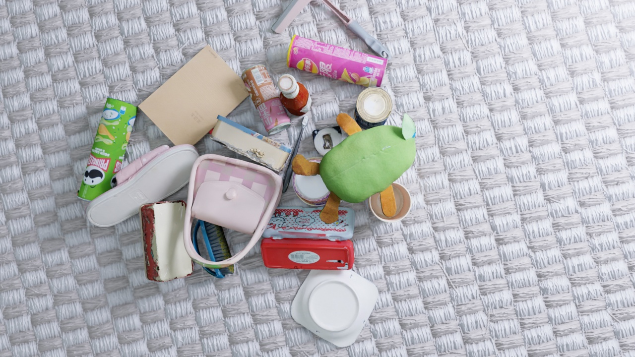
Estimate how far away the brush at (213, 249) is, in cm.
100.0
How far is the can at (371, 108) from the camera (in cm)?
95.7
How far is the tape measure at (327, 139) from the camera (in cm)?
100.1
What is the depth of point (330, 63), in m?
0.95
